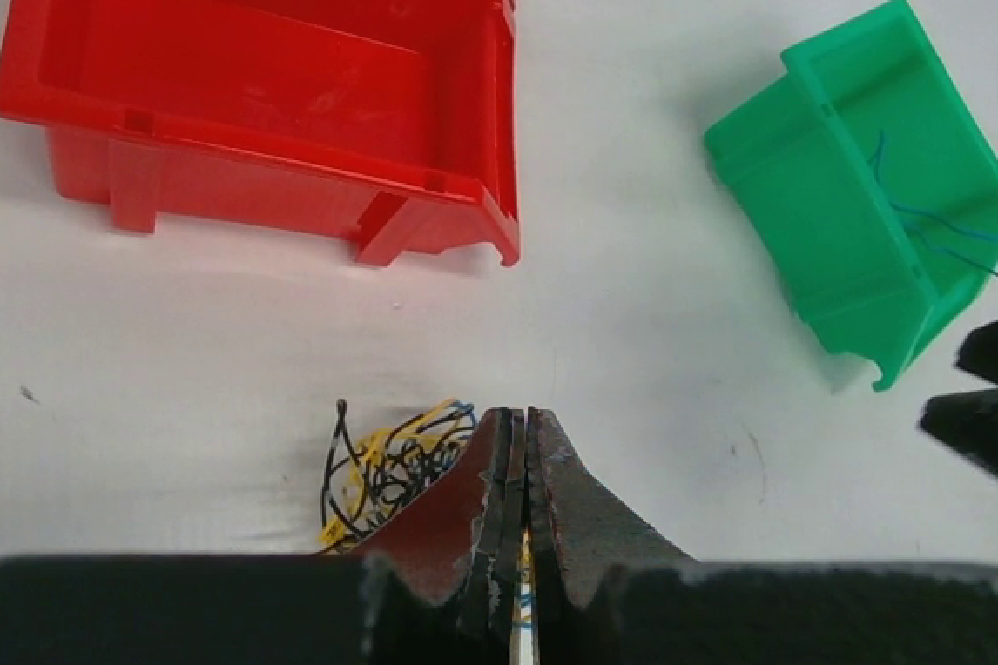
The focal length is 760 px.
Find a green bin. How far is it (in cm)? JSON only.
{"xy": [859, 171], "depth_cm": 36.5}
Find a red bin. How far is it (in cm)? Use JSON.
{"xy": [260, 53], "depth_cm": 31.6}
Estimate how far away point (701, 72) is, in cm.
44.1
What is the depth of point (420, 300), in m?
0.33
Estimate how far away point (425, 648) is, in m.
0.04
